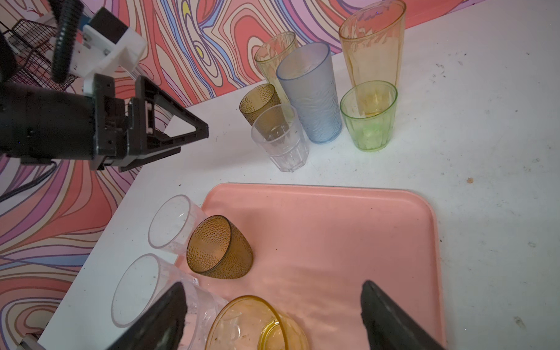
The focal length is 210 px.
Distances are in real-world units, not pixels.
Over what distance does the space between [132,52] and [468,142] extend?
0.421 meters

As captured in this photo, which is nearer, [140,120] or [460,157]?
[140,120]

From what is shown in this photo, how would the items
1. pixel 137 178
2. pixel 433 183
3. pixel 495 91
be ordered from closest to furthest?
pixel 433 183 → pixel 495 91 → pixel 137 178

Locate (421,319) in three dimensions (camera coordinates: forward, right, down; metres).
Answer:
(0.210, 0.138, 0.133)

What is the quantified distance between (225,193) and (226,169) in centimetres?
6.9

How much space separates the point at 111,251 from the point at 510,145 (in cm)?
75.6

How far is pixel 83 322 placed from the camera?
0.395 m

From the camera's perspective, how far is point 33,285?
467mm

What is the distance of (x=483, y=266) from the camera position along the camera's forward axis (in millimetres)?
217

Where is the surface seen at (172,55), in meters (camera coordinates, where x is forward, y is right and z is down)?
(0.667, -0.361, -0.374)

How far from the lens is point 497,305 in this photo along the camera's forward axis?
19.9 centimetres

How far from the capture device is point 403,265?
0.239m

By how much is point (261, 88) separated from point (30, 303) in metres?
0.721

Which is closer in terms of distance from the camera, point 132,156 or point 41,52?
point 132,156

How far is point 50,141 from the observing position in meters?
0.160

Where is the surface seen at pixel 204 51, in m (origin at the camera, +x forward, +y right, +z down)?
(0.639, -0.241, -0.365)

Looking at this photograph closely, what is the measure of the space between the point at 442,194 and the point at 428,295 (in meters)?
0.115

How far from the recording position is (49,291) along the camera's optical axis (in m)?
0.489

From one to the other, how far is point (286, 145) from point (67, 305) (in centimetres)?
60.2

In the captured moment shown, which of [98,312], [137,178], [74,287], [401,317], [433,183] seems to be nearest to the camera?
[401,317]

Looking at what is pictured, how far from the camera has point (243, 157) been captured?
1.541ft

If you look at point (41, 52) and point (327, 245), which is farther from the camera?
point (41, 52)

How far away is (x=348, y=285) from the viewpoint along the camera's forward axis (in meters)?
0.250
